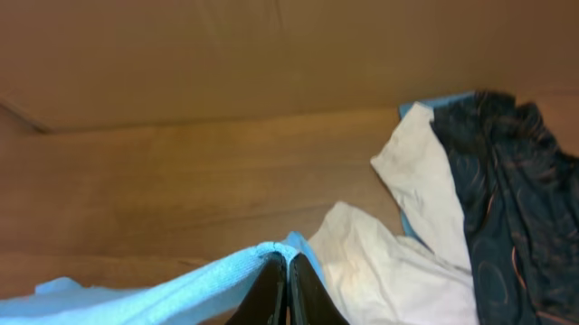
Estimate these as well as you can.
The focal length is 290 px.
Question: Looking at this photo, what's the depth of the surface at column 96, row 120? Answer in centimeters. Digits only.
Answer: 85.0

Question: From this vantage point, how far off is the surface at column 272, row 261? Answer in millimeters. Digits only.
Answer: 84

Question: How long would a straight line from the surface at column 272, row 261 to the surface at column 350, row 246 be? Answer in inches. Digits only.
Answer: 19.6

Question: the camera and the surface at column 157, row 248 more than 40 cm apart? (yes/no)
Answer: Yes.

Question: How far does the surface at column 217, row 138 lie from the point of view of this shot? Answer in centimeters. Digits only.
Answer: 76.6

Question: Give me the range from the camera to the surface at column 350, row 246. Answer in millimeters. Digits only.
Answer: 549

